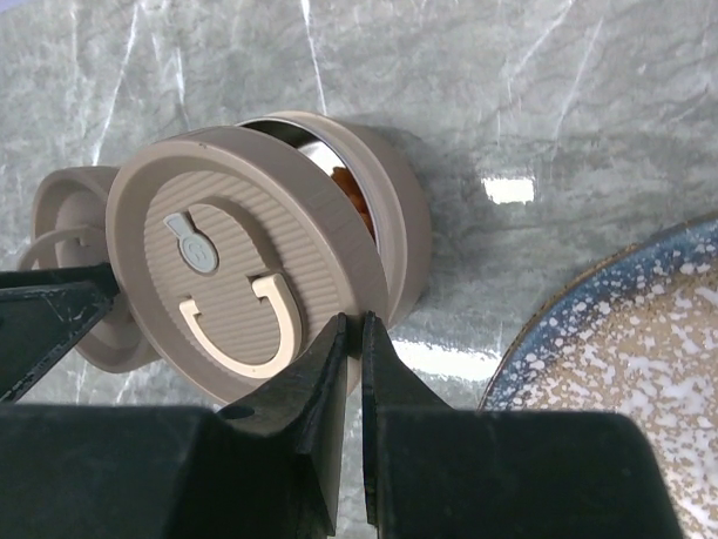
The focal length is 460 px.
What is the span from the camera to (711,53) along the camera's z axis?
0.156 metres

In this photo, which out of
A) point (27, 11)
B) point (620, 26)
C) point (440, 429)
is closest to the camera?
point (440, 429)

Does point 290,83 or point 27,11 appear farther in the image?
point 27,11

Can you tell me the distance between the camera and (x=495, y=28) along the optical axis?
0.623 feet

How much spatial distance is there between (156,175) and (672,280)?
188 mm

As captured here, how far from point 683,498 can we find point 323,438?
18.1cm

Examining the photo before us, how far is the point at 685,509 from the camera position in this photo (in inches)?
6.97

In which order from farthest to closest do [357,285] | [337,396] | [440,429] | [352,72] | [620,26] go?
1. [352,72]
2. [620,26]
3. [357,285]
4. [337,396]
5. [440,429]

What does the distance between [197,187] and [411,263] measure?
0.086 m

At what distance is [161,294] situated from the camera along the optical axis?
7.74 inches

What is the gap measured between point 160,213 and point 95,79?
217 mm

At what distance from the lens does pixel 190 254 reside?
16.9 cm

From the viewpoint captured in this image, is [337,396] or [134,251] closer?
[337,396]

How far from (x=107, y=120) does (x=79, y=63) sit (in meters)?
0.048

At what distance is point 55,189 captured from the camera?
0.255 m

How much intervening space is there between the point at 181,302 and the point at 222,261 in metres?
0.038

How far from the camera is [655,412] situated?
0.177 meters

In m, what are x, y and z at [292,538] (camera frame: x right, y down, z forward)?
(-0.009, 0.038, 0.065)

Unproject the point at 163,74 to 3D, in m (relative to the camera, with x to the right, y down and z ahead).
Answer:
(-0.123, -0.123, 0.292)

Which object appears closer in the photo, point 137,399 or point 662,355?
point 662,355

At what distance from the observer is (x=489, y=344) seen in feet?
0.708

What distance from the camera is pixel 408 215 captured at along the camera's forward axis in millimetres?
188

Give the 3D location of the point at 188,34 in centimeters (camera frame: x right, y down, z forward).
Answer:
(-10.2, -14.0, 27.6)
